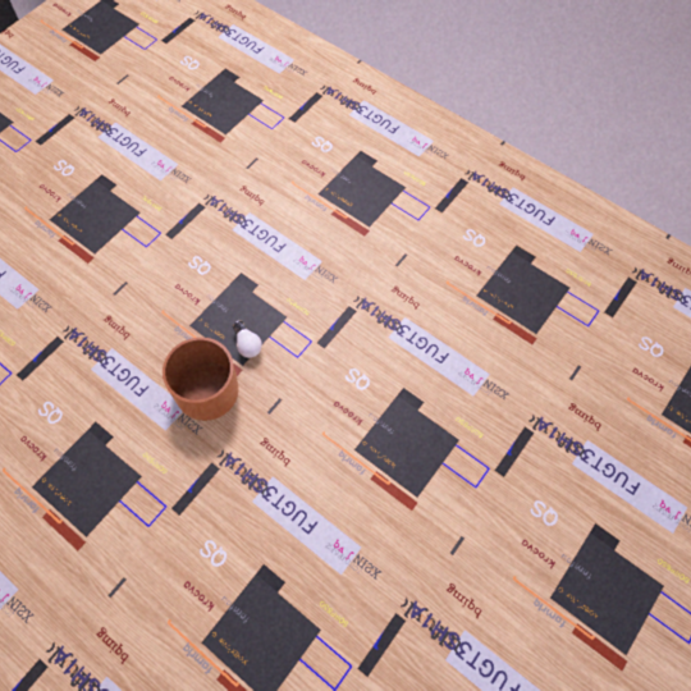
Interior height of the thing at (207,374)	7 centimetres
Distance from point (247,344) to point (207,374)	7 centimetres
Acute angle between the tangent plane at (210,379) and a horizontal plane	0°
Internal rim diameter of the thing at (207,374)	8 centimetres
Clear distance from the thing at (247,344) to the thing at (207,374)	2 centimetres
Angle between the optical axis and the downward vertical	25°
